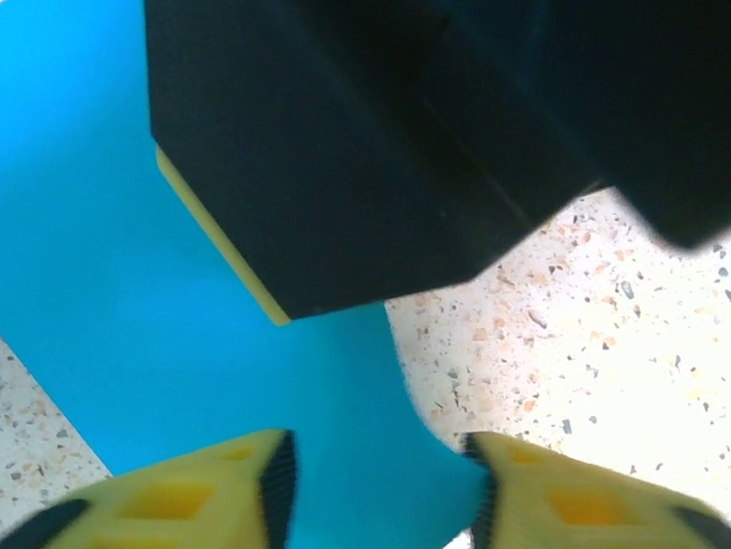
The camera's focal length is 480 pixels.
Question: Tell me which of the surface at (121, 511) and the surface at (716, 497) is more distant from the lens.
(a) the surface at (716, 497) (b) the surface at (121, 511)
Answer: a

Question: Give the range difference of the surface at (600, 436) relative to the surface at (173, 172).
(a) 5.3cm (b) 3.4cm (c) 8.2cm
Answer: a

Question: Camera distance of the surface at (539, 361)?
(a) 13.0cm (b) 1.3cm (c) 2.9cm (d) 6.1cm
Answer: a

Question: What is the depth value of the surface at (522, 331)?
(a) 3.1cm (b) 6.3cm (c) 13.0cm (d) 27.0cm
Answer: c

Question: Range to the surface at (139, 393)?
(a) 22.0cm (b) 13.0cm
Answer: b

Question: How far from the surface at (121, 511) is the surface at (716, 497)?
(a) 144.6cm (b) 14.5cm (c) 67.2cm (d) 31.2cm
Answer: b

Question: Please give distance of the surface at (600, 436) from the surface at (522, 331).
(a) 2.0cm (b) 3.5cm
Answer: b

